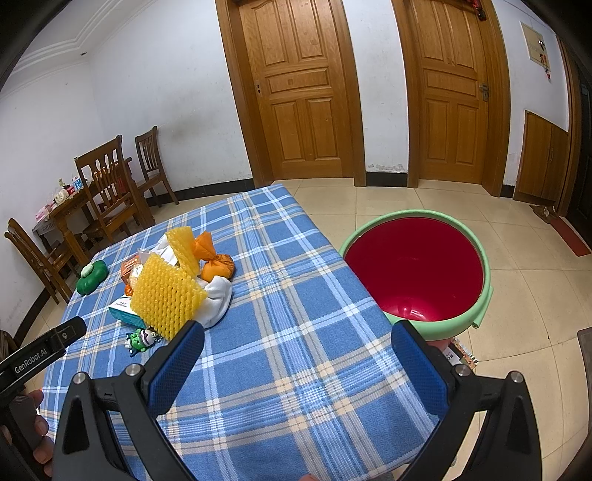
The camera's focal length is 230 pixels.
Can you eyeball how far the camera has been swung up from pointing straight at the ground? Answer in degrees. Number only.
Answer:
56
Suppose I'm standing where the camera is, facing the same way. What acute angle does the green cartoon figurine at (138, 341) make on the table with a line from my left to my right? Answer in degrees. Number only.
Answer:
27
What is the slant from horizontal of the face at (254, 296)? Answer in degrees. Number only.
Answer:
0
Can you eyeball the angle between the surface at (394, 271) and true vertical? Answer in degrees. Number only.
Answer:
3
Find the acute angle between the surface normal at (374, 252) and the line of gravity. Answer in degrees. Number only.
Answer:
87
